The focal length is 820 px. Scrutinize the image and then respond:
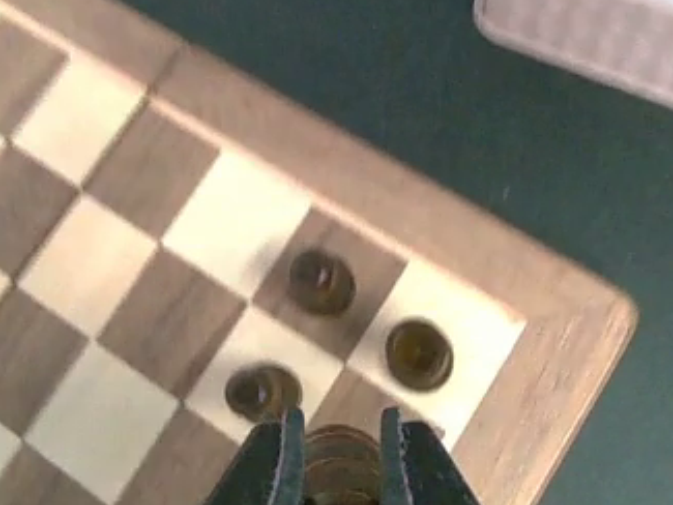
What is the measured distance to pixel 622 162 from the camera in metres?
0.231

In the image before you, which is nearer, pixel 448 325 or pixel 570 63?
pixel 448 325

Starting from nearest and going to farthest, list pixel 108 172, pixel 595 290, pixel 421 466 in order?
pixel 421 466
pixel 595 290
pixel 108 172

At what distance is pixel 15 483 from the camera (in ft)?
0.694

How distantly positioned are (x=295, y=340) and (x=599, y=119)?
0.361ft

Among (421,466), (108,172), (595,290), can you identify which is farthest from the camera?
(108,172)

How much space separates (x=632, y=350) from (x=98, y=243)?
148mm

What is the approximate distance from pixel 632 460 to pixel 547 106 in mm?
101

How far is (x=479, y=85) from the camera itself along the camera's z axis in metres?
0.242

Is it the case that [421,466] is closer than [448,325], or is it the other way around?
[421,466]

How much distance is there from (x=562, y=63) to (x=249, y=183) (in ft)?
0.330

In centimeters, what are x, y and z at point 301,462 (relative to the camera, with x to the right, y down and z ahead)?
(-0.4, 2.1, 8.4)

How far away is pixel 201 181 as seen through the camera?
0.221m

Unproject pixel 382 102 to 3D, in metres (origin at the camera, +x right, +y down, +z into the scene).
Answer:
(0.014, -0.046, 0.245)

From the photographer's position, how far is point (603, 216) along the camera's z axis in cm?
22.9

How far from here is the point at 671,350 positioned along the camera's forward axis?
220 mm

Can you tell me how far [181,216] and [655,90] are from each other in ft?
0.457

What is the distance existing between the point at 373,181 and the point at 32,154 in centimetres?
9.8

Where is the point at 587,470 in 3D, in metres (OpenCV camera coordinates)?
(0.066, 0.057, 0.217)

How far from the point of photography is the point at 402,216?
212 millimetres

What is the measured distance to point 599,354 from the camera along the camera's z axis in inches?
7.84

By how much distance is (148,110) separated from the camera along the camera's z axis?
0.746 feet

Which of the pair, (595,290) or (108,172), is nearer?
(595,290)
